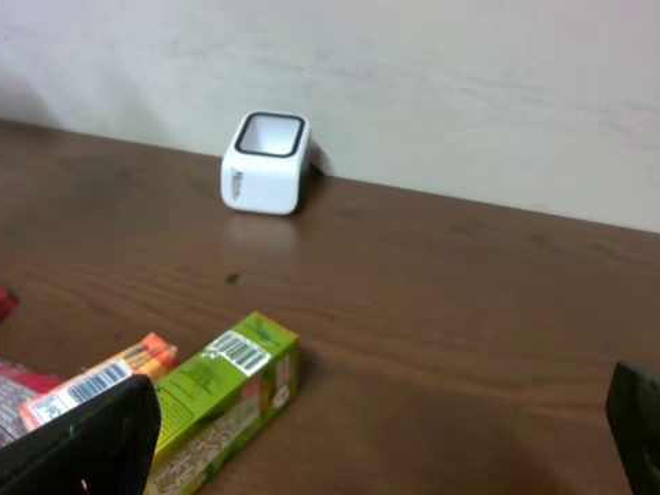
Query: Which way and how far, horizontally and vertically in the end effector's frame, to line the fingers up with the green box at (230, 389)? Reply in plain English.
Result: You'd move 74 mm to the left and 91 mm down.
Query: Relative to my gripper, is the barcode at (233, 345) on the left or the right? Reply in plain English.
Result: Left, judging by the image.
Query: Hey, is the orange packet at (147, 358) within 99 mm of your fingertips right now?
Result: no
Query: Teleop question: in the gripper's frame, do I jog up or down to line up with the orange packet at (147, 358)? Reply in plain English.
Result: The gripper should go down.
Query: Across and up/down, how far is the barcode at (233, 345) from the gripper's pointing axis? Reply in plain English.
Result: The sideways and vertical offset from the gripper's axis to the barcode at (233, 345) is 81 mm to the left and 85 mm down.
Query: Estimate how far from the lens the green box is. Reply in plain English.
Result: It's roughly 228 mm from the lens.
